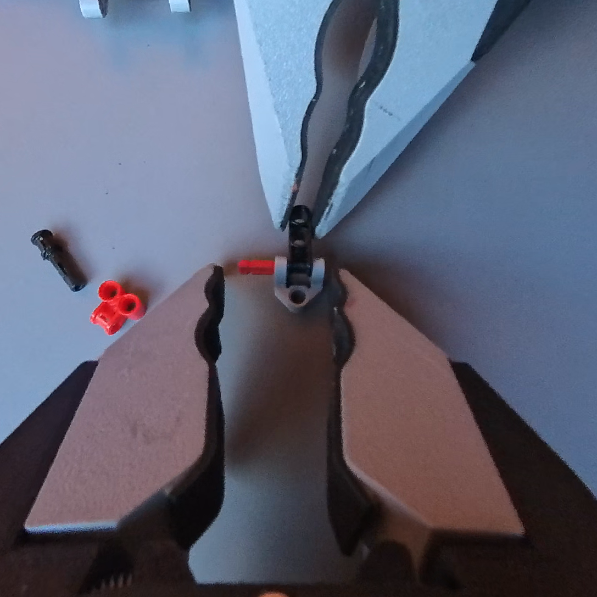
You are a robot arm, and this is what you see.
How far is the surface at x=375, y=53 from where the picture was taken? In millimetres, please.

128 mm

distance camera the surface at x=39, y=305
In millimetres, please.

150 mm

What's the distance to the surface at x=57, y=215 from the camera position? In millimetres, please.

160 mm

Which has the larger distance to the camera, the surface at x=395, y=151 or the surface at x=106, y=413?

The surface at x=395, y=151

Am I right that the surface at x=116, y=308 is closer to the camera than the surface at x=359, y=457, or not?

Nope

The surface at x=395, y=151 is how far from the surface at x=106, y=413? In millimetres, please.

105 mm

